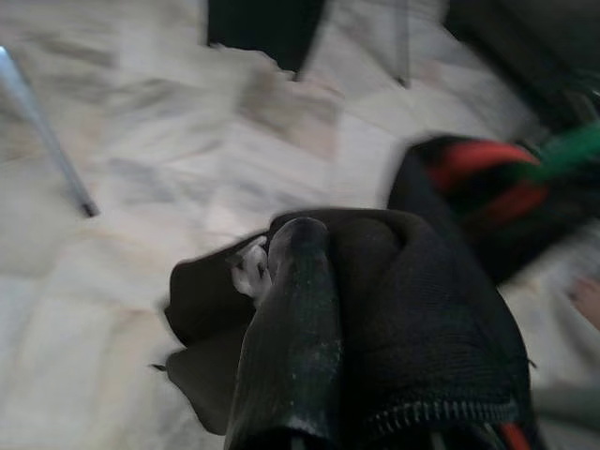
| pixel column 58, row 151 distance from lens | 752 mm. |
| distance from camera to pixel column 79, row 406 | 655 mm. |
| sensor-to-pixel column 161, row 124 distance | 982 mm. |
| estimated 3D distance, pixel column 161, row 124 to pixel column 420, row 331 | 1036 mm. |
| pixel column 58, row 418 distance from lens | 642 mm. |
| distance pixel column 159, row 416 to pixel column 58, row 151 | 555 mm. |
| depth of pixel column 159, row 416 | 676 mm. |
